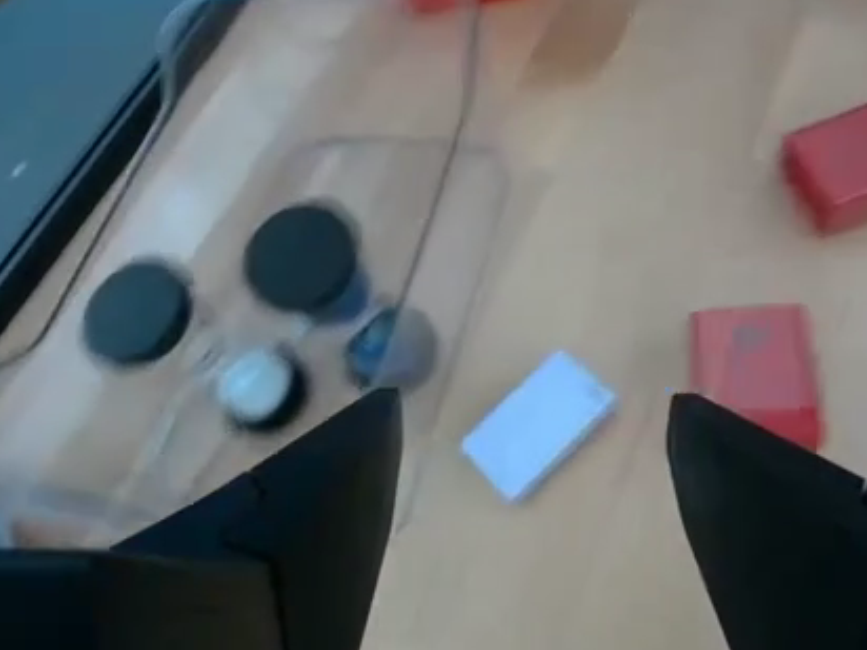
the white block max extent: 6.4 cm
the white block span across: 3.8 cm
